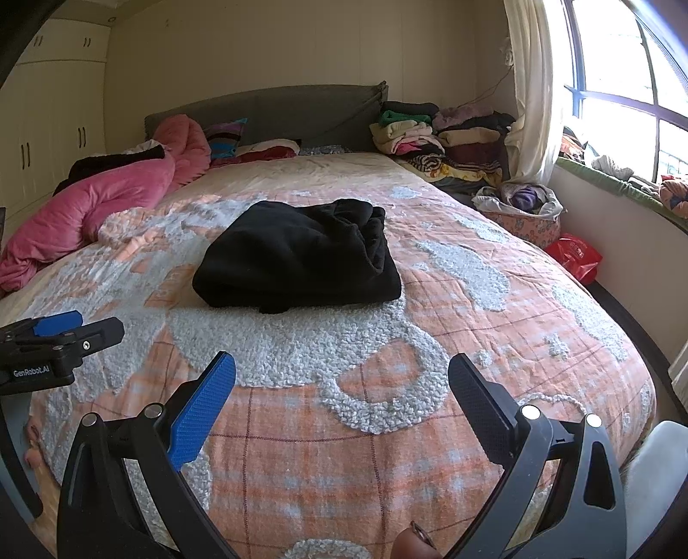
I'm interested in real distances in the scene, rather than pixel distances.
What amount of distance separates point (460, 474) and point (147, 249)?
53.8 centimetres

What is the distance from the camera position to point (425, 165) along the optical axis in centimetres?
145.7

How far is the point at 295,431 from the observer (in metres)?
0.148

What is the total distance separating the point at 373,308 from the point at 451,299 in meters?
0.083

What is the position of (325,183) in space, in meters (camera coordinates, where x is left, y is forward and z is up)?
(0.052, 0.822, 0.323)

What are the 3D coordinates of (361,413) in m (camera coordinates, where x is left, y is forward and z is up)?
(-0.013, 0.157, -0.086)

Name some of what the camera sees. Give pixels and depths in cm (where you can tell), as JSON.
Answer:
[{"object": "red bag", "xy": [574, 256]}, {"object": "laundry basket", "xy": [520, 215], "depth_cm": 111.9}, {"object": "pink quilt", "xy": [90, 207]}, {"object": "pale curtain", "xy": [529, 94], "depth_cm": 99.7}, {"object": "grey headboard", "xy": [274, 111], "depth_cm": 170.2}, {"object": "orange-and-white tufted bedspread", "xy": [451, 327], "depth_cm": 21.9}]

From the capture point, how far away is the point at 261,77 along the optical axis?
168.7 cm

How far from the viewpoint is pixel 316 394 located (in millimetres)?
171

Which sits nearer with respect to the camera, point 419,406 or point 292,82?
point 419,406

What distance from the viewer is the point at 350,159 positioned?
139.9cm

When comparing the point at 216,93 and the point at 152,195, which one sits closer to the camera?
the point at 152,195

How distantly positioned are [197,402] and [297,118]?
215.5 centimetres

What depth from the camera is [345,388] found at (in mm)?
175

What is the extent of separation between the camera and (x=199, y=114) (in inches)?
63.16

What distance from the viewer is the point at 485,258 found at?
1.104 ft

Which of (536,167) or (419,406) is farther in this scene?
(536,167)

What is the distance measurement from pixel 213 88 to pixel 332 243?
8.084 feet
